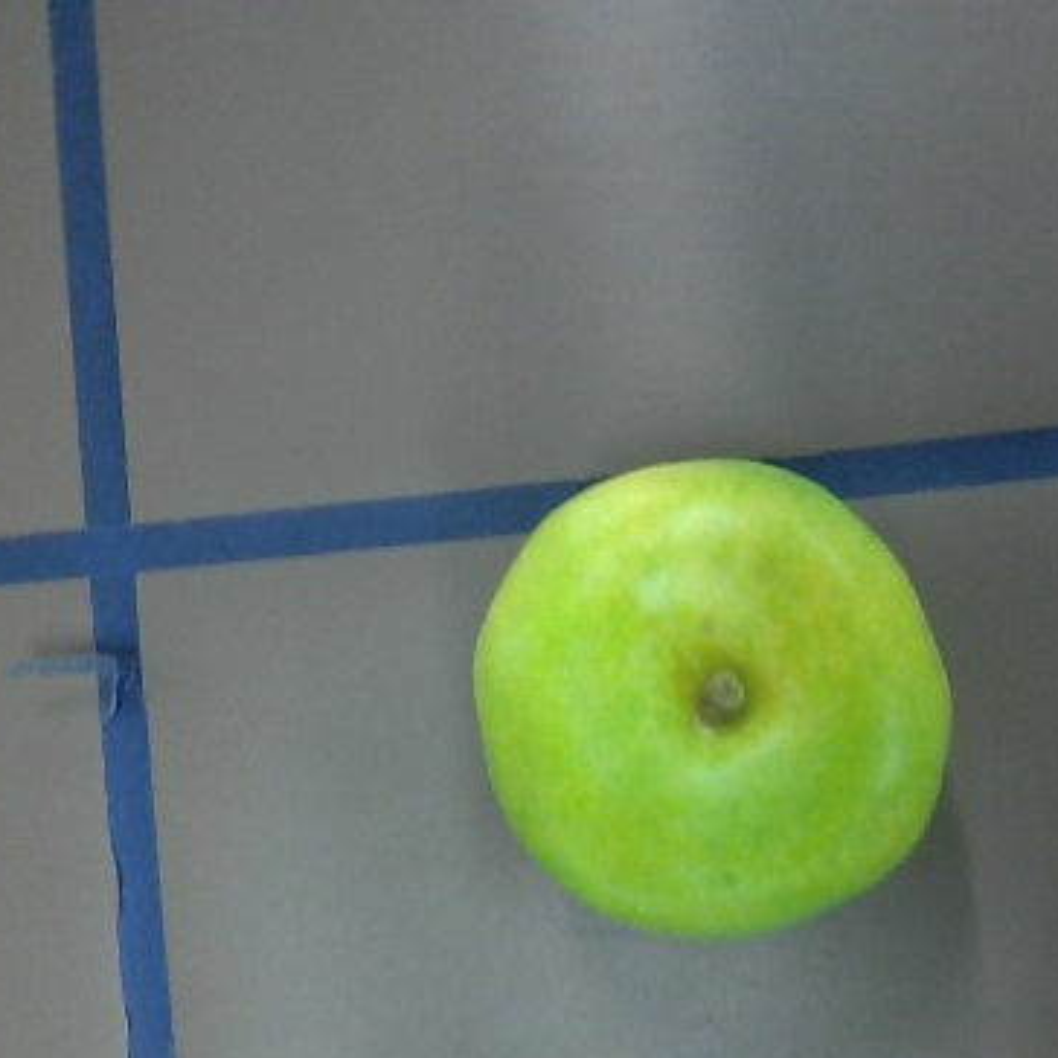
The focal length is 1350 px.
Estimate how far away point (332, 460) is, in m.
0.262
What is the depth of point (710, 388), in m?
0.258
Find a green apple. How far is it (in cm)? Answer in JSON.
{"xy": [719, 710], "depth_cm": 21.1}
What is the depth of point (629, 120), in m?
0.261
